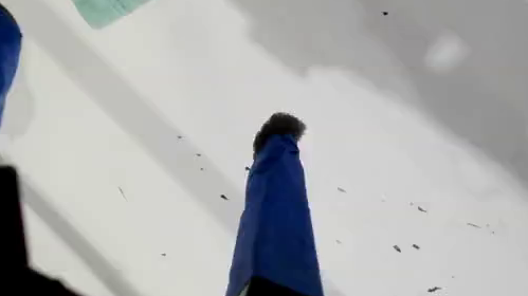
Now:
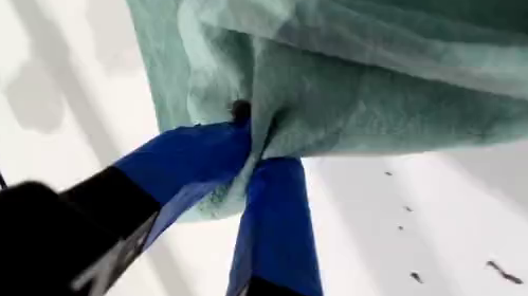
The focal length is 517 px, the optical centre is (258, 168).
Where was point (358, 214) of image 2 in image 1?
[160, 128]
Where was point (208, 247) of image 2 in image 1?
[107, 212]
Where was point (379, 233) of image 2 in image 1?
[175, 135]
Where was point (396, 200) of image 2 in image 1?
[169, 105]
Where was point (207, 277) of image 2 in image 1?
[118, 239]
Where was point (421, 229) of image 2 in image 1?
[191, 119]
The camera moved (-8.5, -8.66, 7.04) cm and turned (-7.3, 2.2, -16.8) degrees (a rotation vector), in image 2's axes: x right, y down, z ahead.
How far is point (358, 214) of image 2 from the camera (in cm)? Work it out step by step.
In image 1: (160, 128)
Lens distortion: small
With the camera's turn undone = (160, 128) rotated by (7.3, -2.2, 16.8) degrees = (163, 30)
Shift in x = 163 - 358 = -195 px
Pixels from centre = 163 - 258 = -95 px
Depth = (focal length * move right - pixels from centre * move ahead) / shift = (517 * (-8.5) - (-95) * 7.04) / (-195) = (-4394.5 - (-668.8)) / (-195) = -3725.7 / (-195) = 19.1 cm
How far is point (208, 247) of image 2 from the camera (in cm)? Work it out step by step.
In image 1: (107, 212)
Lens distortion: small
With the camera's turn undone = (107, 212) rotated by (7.3, -2.2, 16.8) degrees = (88, 98)
Shift in y = 98 - 247 = -149 px
Pixels from centre = 98 - 168 = -70 px
Depth = (focal length * move down - pixels from centre * move ahead) / shift = (517 * (-8.66) - (-70) * 7.04) / (-149) = (-4477.22 - (-492.8)) / (-149) = -3984.42 / (-149) = 26.7 cm
